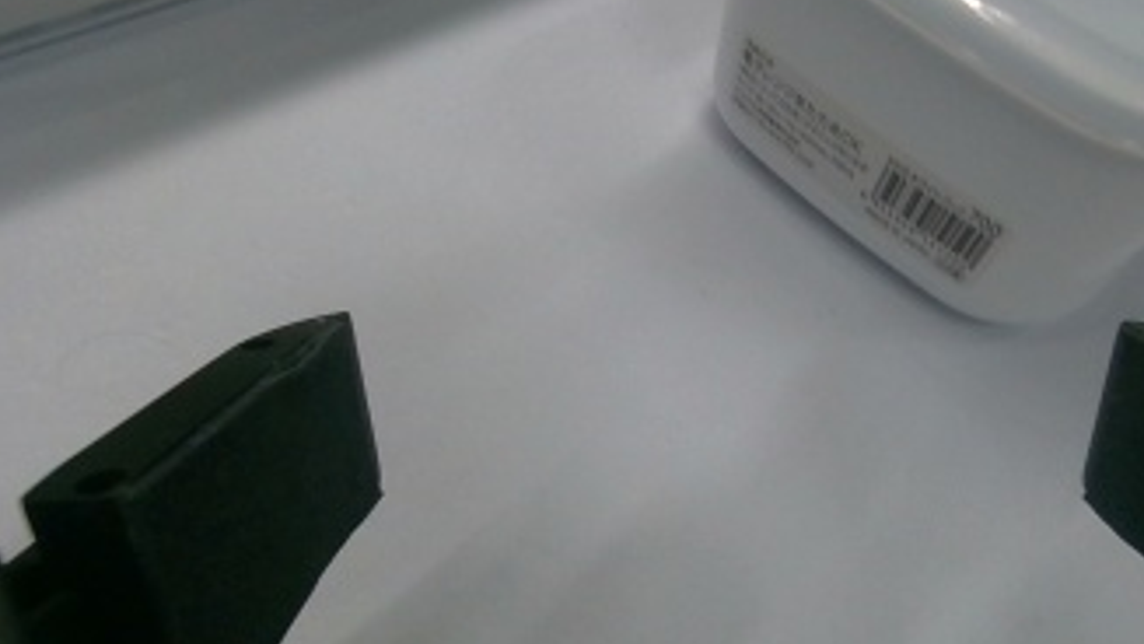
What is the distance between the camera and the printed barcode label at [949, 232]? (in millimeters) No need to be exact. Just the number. 150
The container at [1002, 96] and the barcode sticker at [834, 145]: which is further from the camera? barcode sticker
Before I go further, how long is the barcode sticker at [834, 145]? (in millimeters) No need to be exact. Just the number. 65
